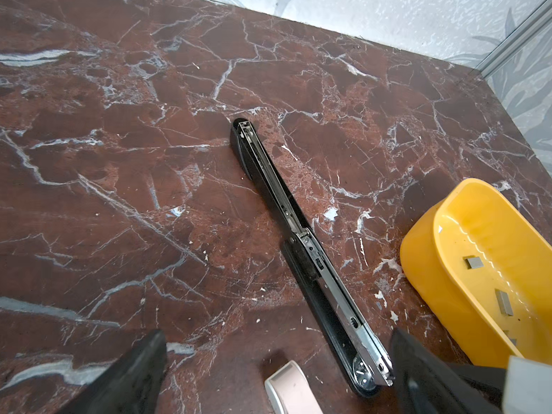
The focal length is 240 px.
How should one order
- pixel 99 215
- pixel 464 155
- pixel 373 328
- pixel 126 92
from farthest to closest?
pixel 464 155
pixel 126 92
pixel 373 328
pixel 99 215

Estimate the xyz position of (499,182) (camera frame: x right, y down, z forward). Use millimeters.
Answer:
(410, -42, 433)

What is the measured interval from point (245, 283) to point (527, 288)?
1.192ft

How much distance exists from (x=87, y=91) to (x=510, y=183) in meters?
0.674

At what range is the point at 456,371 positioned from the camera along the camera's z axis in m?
0.188

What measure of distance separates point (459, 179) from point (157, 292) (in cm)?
46.7

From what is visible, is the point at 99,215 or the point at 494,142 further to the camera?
the point at 494,142

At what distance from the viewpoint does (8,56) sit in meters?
0.248

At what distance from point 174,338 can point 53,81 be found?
27.7cm

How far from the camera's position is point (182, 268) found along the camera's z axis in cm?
21.5

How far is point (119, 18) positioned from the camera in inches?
12.42

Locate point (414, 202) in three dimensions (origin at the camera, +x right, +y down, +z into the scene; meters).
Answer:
(0.198, -0.007, 0.339)

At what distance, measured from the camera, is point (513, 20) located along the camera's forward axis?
22.34 inches

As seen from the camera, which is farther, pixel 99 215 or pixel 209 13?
pixel 209 13

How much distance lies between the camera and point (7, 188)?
20.0 cm

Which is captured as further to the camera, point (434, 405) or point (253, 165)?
point (253, 165)

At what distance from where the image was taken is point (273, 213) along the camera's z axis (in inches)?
10.27

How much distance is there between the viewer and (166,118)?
274 millimetres

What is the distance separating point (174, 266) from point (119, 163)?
0.370ft

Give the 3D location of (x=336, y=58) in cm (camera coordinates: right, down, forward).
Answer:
(11.1, -25.4, 43.6)

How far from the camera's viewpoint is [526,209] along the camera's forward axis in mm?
423

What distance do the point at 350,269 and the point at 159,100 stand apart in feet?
0.938

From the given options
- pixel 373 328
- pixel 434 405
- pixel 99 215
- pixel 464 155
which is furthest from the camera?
pixel 464 155
